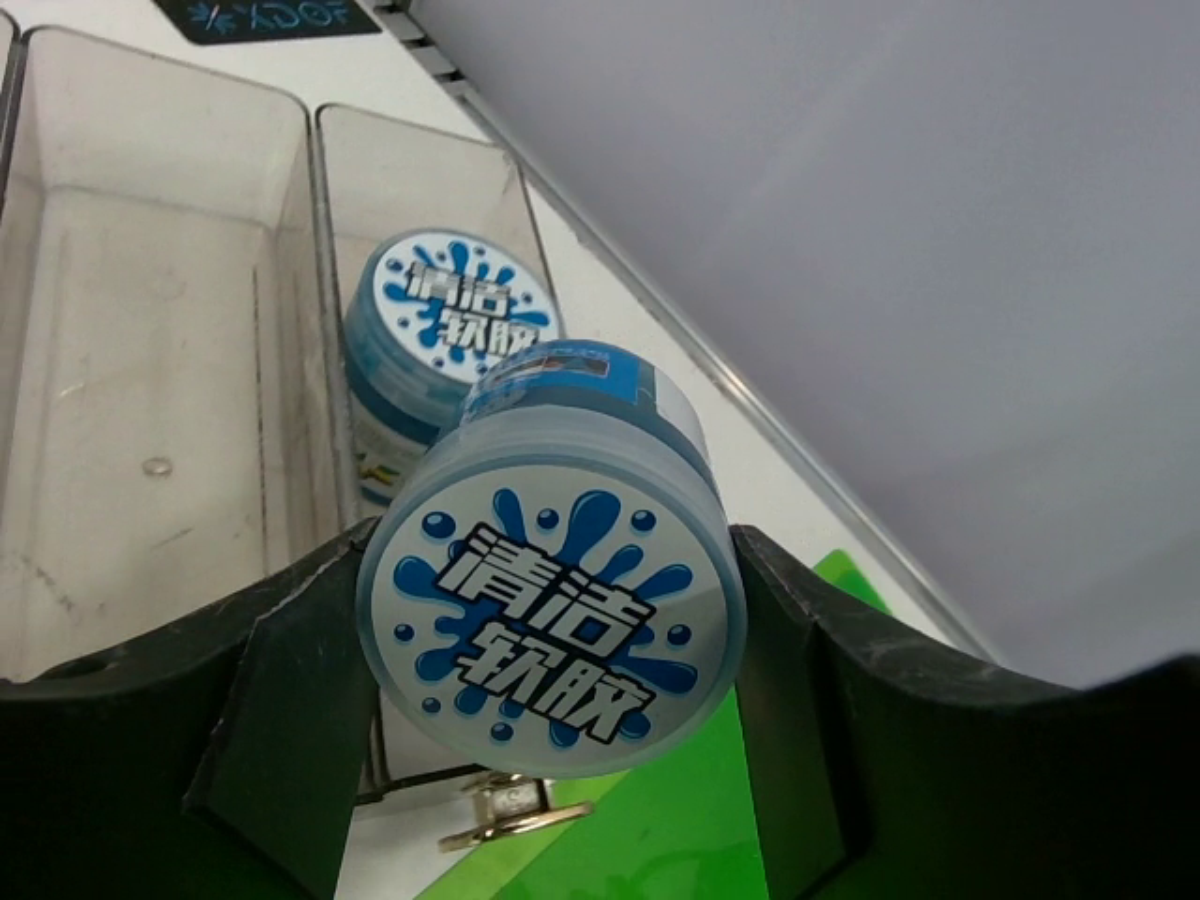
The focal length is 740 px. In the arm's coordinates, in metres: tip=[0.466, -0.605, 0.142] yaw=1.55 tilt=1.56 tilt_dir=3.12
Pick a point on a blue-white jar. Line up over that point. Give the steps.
Blue-white jar: at (548, 565)
Where the gripper would land: (559, 539)
Offset right in the picture: about -0.015 m
Offset up in the picture: about -0.022 m
Picture right, in the arm's axes = (cos(yaw), sin(yaw)) = (cos(1.55), sin(1.55)) = (0.021, 1.000)
Picture up, in the arm's axes = (-sin(yaw), cos(yaw)) = (-1.000, 0.021)
Move = offset right * picture right + offset up * picture up = -0.015 * (0.021, 1.000) + (-0.022) * (-1.000, 0.021) = (0.022, -0.015) m
New position = tip + move = (0.466, -0.605) + (0.022, -0.015) = (0.488, -0.620) m
Length of the move = sqrt(0.022^2 + (-0.015)^2) = 0.027 m
Already lined up (within 0.02 m)? 0.027 >= 0.02, so no
